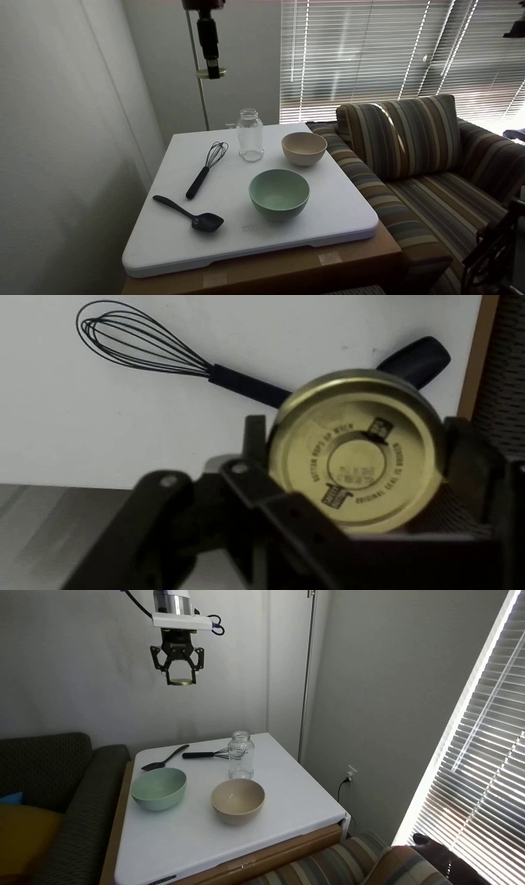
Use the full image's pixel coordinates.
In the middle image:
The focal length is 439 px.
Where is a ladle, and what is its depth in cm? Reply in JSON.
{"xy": [416, 361], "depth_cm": 46.6}
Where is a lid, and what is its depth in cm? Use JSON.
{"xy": [355, 466], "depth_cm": 16.7}
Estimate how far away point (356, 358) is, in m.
0.492
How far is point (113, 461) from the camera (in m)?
0.526
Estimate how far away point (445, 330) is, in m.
0.482
